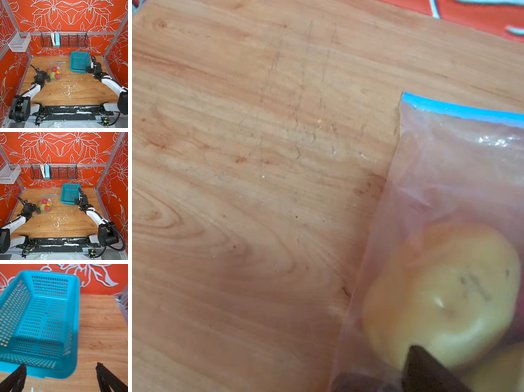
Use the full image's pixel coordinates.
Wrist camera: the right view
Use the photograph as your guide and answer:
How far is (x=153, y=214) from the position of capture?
0.676ft

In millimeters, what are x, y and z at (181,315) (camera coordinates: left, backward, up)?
(92, -184, -71)

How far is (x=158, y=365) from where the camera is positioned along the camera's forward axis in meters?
0.17

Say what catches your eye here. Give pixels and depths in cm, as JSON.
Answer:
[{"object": "yellow-green fruit", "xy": [442, 299], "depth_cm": 17.1}]

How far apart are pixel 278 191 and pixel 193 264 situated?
0.271ft

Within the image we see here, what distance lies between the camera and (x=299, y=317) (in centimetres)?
20.5

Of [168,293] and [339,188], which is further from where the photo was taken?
[339,188]

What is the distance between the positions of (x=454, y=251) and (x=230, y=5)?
32.5cm

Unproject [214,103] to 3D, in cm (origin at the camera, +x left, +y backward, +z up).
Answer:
(10.3, -26.7, 7.9)

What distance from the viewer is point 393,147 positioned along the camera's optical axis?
29.3cm

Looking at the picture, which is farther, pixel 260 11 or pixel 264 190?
pixel 260 11

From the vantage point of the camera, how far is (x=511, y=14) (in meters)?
0.42

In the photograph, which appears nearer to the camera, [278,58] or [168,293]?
[168,293]

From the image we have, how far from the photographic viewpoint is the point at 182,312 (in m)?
0.18

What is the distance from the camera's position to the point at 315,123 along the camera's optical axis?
284mm

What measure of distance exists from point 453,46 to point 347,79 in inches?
5.37

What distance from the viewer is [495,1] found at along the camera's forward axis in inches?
16.35
